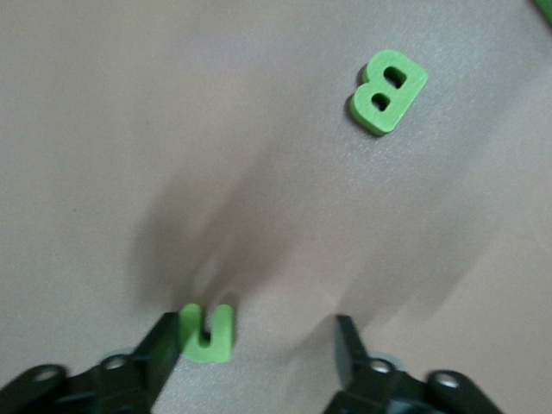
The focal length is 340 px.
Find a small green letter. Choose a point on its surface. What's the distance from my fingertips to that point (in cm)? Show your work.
Where the fingertips would meet: at (257, 337), depth ≈ 16.4 cm
Small green letter: at (393, 79), depth ≈ 14.4 cm
Forward = object depth - fingertip depth = 14.4 - 16.4 = -2.0 cm
Right of the fingertips ≈ 6.0 cm
Down from the fingertips ≈ -11.9 cm
Total distance = sqrt(forward^2 + right^2 + down^2) = sqrt((-2.0)^2 + 6.0^2 + (-11.9)^2) = 13.5 cm
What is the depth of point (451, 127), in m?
0.148
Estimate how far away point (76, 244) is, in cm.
15.1
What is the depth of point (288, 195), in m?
0.149
